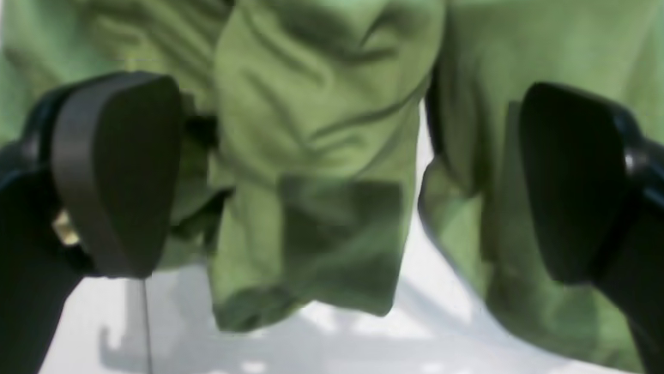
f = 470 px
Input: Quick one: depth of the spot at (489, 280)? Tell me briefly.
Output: Somewhere near 0.186 meters.
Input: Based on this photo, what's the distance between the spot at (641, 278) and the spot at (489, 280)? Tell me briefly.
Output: About 0.122 meters apart.
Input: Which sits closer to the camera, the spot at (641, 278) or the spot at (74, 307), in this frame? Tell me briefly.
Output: It's the spot at (641, 278).
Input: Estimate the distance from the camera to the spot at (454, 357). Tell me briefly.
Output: I'd say 0.198 meters.
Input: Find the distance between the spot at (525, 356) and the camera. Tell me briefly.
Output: Approximately 0.200 meters.
